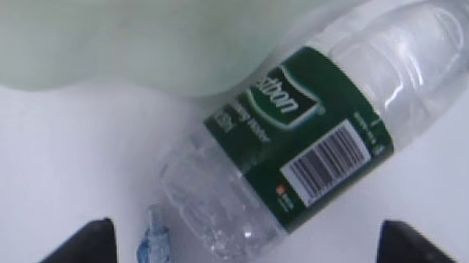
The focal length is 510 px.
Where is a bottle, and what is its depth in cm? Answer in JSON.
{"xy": [382, 72], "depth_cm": 19.1}
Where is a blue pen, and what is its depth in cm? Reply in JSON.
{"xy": [155, 257], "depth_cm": 23.2}
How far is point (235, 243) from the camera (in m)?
0.19
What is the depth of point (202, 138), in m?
0.19
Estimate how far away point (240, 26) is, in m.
0.23
